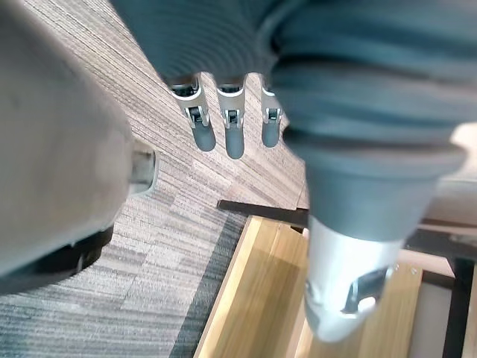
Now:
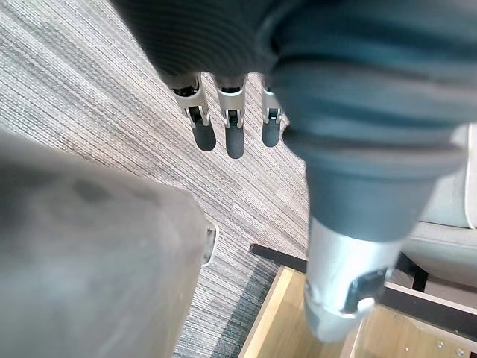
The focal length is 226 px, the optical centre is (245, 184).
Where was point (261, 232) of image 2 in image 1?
[227, 187]
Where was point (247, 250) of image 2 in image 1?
[215, 207]
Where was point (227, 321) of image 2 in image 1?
[201, 276]
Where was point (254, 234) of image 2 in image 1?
[220, 190]
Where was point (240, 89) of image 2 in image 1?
on the gripper
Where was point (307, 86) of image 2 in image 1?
on the gripper
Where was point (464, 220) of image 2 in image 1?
hidden
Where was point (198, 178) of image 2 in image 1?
[148, 134]
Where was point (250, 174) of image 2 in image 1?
hidden
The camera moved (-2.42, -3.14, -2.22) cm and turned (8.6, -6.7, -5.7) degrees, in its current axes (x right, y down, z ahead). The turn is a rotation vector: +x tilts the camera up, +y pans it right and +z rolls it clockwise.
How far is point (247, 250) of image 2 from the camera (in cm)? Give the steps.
In image 1: (215, 207)
Lens distortion: small
Without the rotation = (215, 207) rotated by (-8.6, 6.7, 5.7) degrees = (237, 240)
Disparity in x = 237 - 247 = -10 px
Pixels from centre = 237 - 245 = -8 px
Depth = (focal length * move right - pixels from centre * move ahead) / disparity = (226 * (-2.42) - (-8) * (-2.22)) / (-10) = (-546.92 - 17.76) / (-10) = -564.68 / (-10) = 56.5 cm
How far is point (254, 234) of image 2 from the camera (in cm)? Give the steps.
In image 1: (220, 190)
Lens distortion: small
Without the rotation = (220, 190) rotated by (-8.6, 6.7, 5.7) degrees = (244, 223)
Disparity in y = 223 - 234 = -11 px
Pixels from centre = 223 - 184 = 39 px
Depth = (focal length * move down - pixels from centre * move ahead) / disparity = (226 * (-3.14) - 39 * (-2.22)) / (-11) = (-709.64 - (-86.58)) / (-11) = -623.06 / (-11) = 56.6 cm
